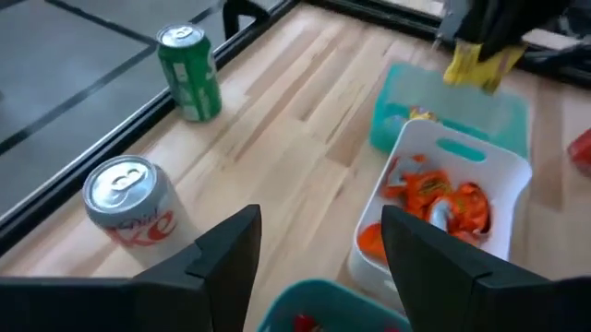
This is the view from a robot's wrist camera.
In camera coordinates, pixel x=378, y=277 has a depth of 25.6 cm.
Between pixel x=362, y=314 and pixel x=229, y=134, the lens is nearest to pixel x=362, y=314.
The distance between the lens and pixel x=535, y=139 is 45.2 cm.
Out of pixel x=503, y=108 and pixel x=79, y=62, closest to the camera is pixel x=503, y=108.
